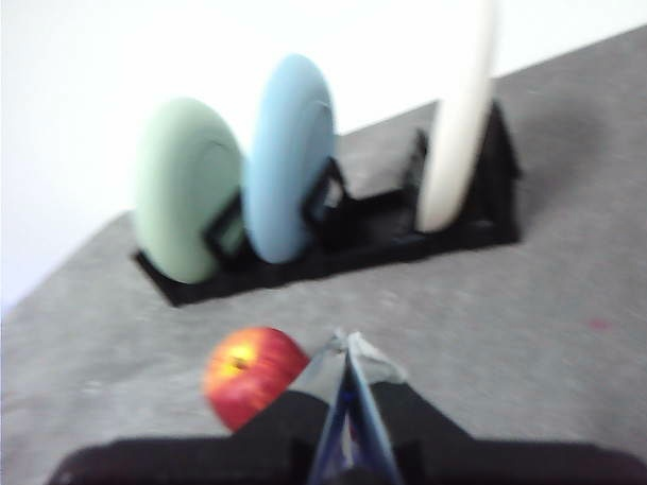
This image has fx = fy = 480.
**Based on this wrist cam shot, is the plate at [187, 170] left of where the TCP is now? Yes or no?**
Yes.

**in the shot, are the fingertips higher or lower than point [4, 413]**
Higher.

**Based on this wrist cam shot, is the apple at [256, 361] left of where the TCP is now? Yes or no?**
Yes.

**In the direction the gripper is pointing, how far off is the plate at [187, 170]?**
355 millimeters.

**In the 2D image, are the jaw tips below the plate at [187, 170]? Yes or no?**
Yes.

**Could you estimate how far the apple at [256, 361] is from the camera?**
305 millimeters.

